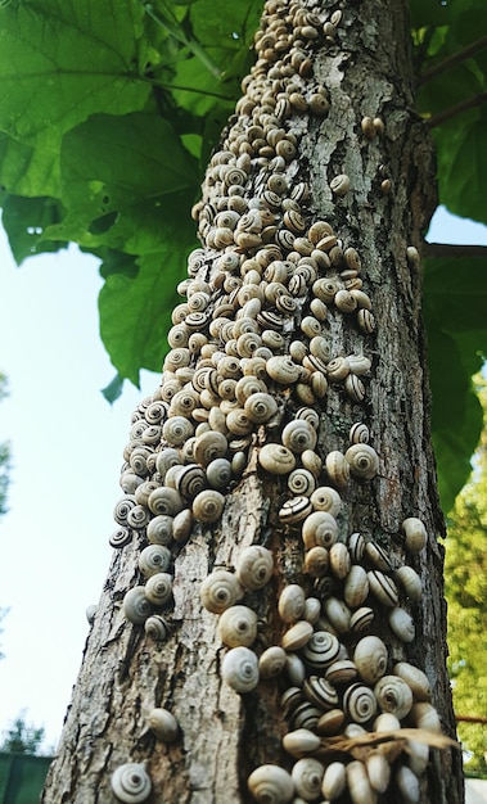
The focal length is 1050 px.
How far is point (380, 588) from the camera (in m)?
0.40
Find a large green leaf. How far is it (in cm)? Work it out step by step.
Pixel: (139, 314)
Opposite edges: (122, 376), (157, 252)
Apparent size = √((157 − 122)² + (376 − 252)²) = 129 px
Actual size ≈ 8.8 cm
Depth = focal length × actual size ÷ apparent size = 1050 × 8.8 ÷ 129 = 71.6 cm
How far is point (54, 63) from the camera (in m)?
0.64
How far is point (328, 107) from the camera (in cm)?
52.8
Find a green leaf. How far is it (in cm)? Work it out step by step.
Pixel: (126, 184)
Opposite edges: (81, 243), (170, 125)
Apparent size = √((170 − 81)² + (243 − 125)²) = 148 px
Actual size ≈ 9.3 cm
Depth = focal length × actual size ÷ apparent size = 1050 × 9.3 ÷ 148 = 66.0 cm
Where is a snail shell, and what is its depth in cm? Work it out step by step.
Pixel: (240, 669)
Opposite edges: (238, 646), (243, 692)
Apparent size = √((243 − 238)² + (692 − 646)²) = 46 px
Actual size ≈ 1.7 cm
Depth = focal length × actual size ÷ apparent size = 1050 × 1.7 ÷ 46 = 38.8 cm
